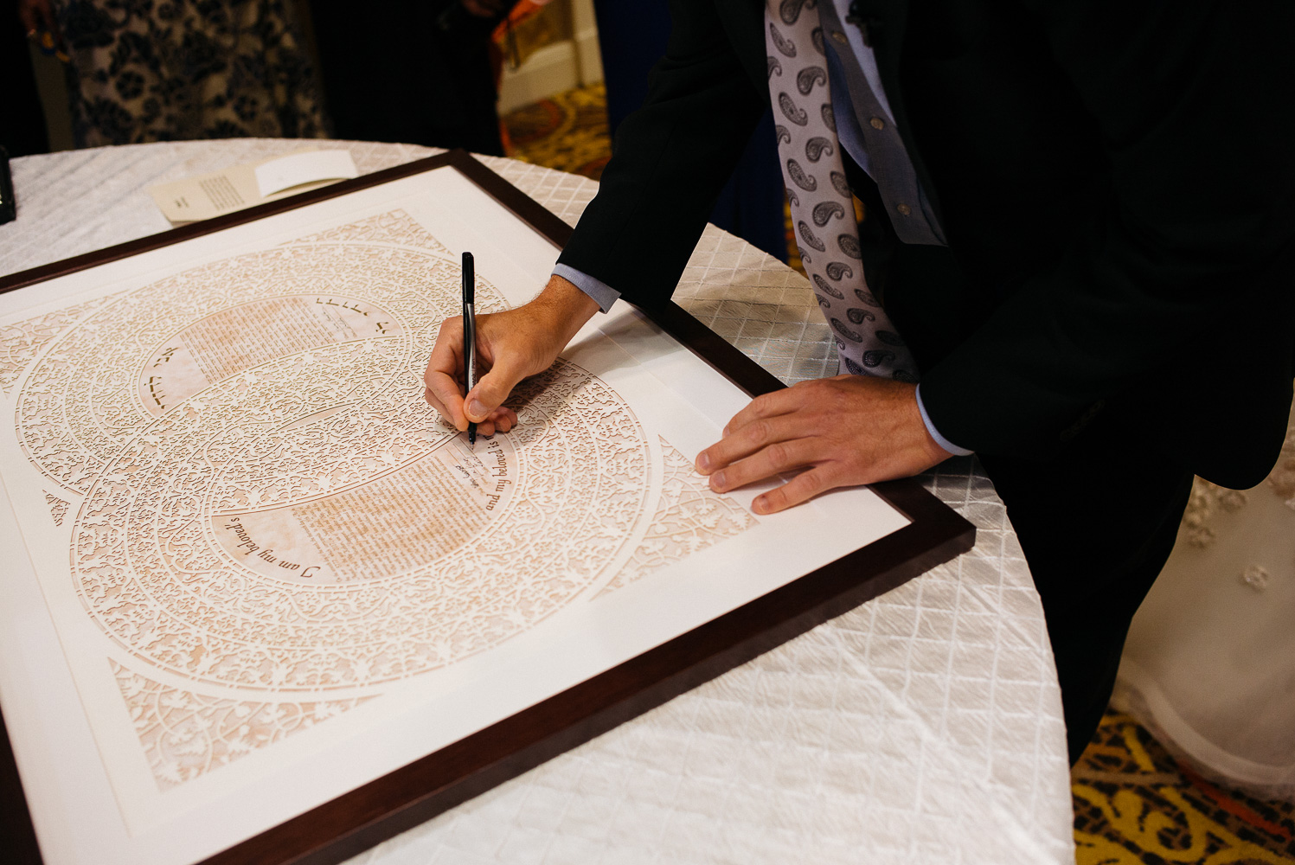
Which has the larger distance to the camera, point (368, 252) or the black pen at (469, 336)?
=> point (368, 252)
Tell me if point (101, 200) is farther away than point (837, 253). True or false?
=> true
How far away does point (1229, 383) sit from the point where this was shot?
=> 83.5 centimeters
